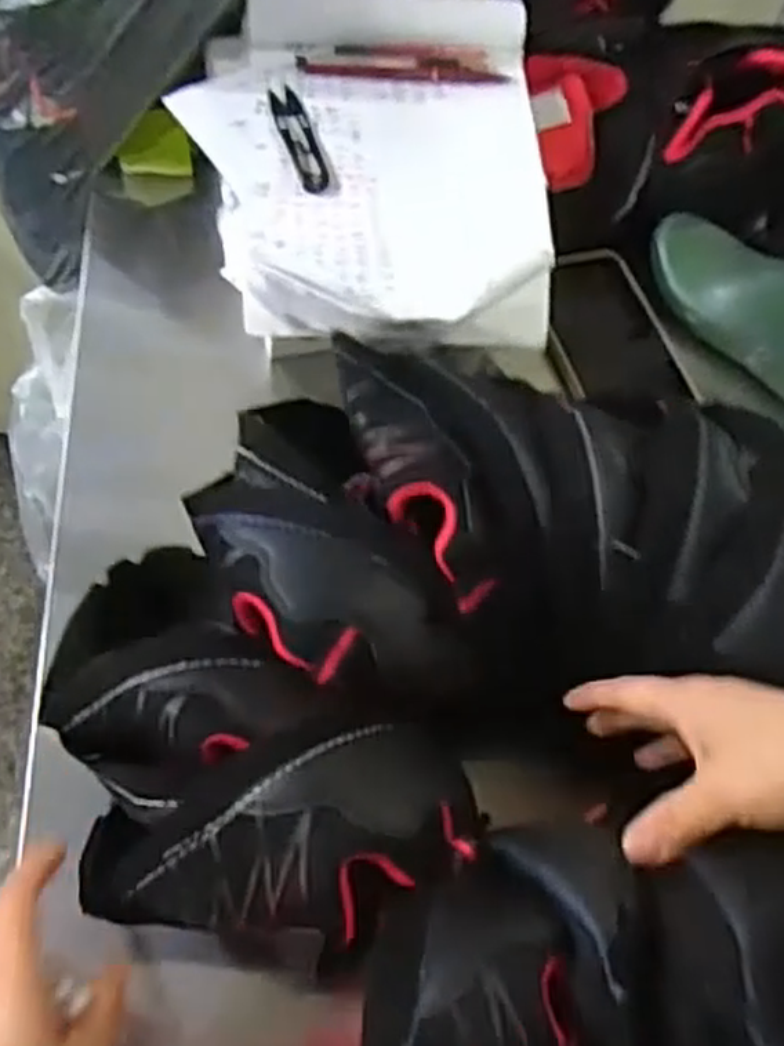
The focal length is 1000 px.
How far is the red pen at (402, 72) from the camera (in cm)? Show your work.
Edges: (296, 64), (502, 75)
True span across the line of sight ~ 14.5 cm
Span in the image = sqrt((502 - 296)**2 + (75 - 64)**2) = 206 px
Depth = focal length * true span / span in the image = 1000 * 14.5 / 206 = 70.4 cm
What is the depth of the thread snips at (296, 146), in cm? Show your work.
Edges: (273, 89), (319, 195)
True span across the line of sight ~ 7.7 cm
Span in the image = sqrt((319 - 273)**2 + (195 - 89)**2) = 116 px
Depth = focal length * true span / span in the image = 1000 * 7.7 / 116 = 66.4 cm
